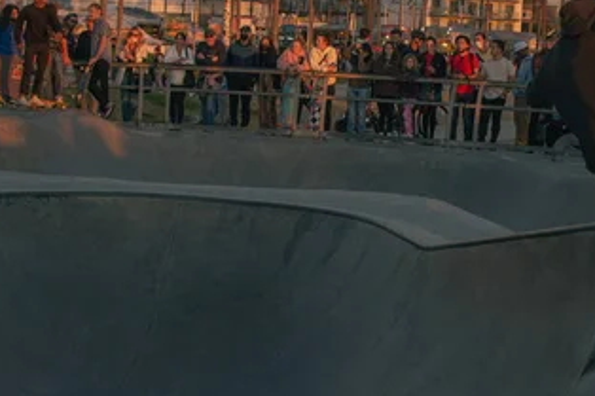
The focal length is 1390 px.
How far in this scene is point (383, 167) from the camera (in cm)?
1751

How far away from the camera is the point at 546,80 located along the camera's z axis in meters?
6.05

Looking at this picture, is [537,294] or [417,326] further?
[417,326]

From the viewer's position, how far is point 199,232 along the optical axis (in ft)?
36.4

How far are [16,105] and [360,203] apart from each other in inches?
341

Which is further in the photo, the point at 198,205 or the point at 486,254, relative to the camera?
the point at 198,205

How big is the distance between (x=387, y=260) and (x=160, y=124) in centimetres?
990

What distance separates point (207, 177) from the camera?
707 inches

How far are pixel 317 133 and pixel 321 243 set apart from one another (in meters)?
7.50

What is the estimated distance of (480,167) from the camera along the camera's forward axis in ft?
55.3

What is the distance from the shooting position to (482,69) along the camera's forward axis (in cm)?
2008

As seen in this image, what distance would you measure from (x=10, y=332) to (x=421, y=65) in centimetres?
1083

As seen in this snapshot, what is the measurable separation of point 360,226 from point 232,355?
1.39 meters

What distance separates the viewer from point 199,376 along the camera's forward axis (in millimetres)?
9917

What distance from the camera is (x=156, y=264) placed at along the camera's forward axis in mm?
10940

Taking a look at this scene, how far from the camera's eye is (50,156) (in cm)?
1721

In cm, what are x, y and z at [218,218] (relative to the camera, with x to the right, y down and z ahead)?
(-63, 17, 1115)

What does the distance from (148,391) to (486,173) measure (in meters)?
7.91

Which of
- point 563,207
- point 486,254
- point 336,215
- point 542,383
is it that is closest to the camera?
point 542,383

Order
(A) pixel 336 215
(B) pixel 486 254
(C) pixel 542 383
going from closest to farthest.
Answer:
1. (C) pixel 542 383
2. (B) pixel 486 254
3. (A) pixel 336 215

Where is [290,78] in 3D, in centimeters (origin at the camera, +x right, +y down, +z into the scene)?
(-9, -169, 1983)

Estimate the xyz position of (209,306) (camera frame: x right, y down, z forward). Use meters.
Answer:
(-0.67, 0.82, 10.58)

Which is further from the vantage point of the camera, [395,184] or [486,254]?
[395,184]
